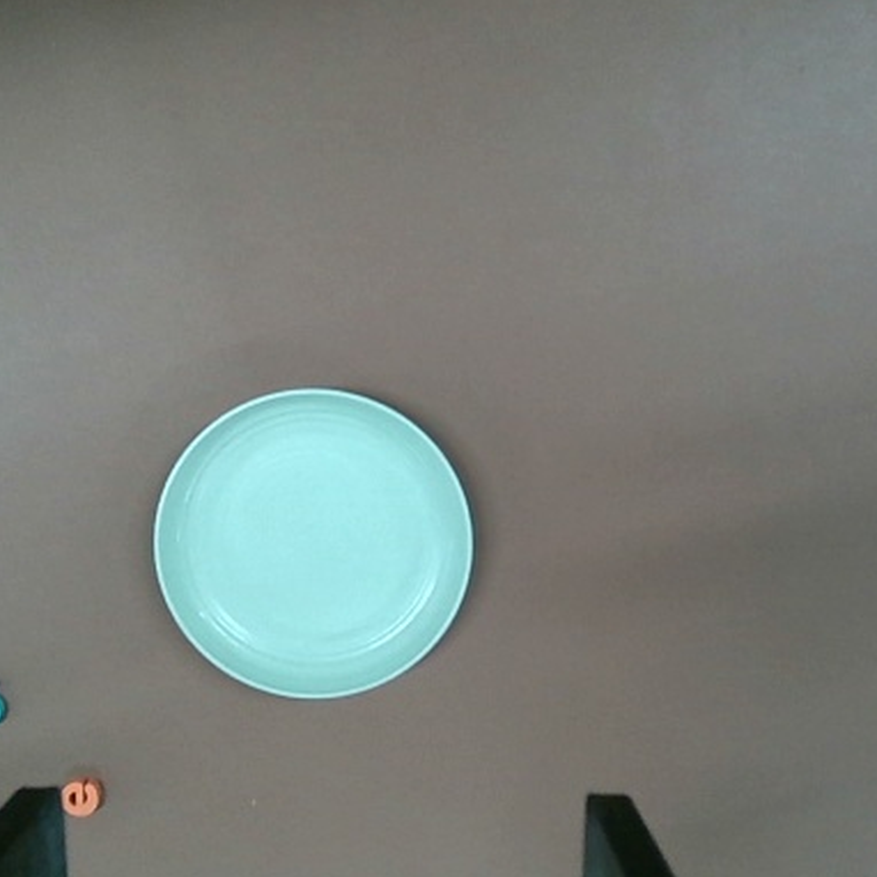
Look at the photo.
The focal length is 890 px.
Does the ray from the fingers go within 2 centimetres of the green plate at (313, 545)? Reply YES or NO. Answer: NO
fingertips to the green plate, forward component along the gripper's axis only, in centimeters? Number only. Answer: 41.1
